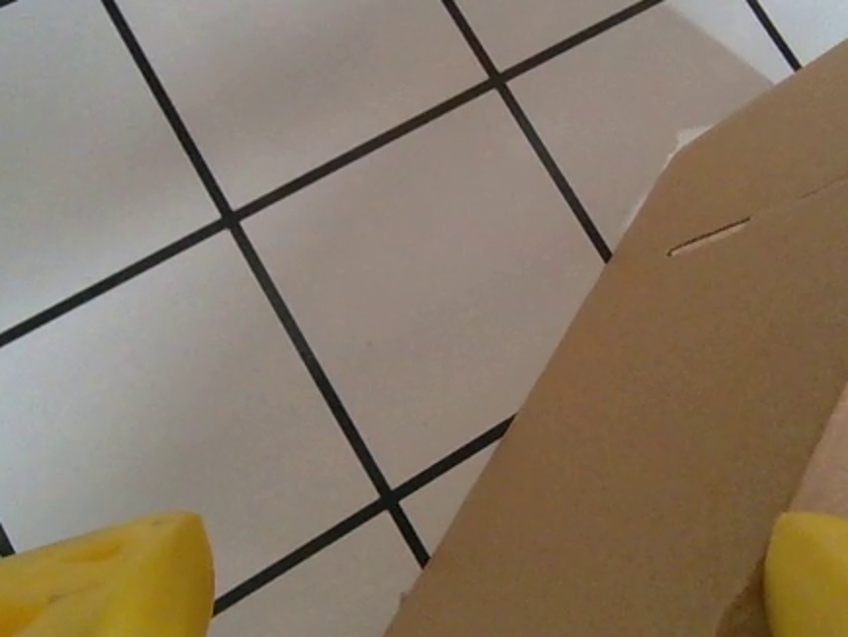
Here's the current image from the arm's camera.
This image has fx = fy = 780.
Measured against the claw, the brown cardboard paper box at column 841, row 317 lies right.
The along-axis distance from the fingertips to the brown cardboard paper box works out to 3.0 centimetres.
